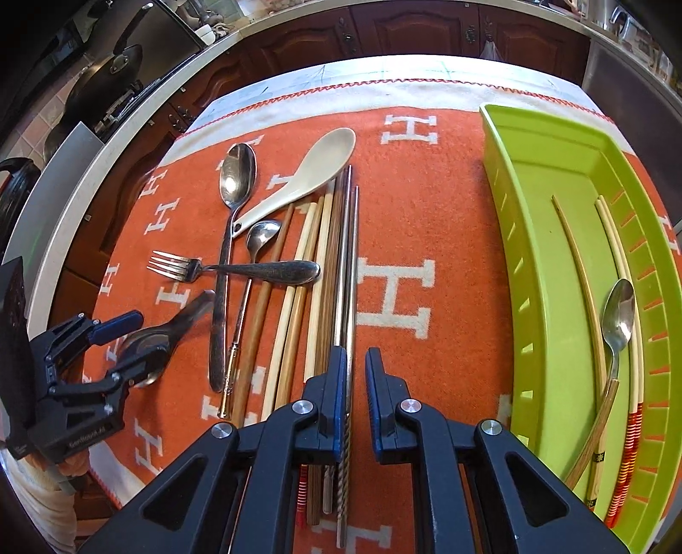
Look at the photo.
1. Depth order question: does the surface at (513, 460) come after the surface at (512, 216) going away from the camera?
No
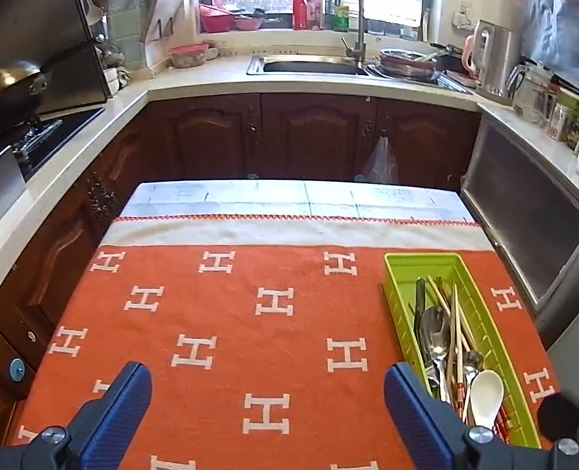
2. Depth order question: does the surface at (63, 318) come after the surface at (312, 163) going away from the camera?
No
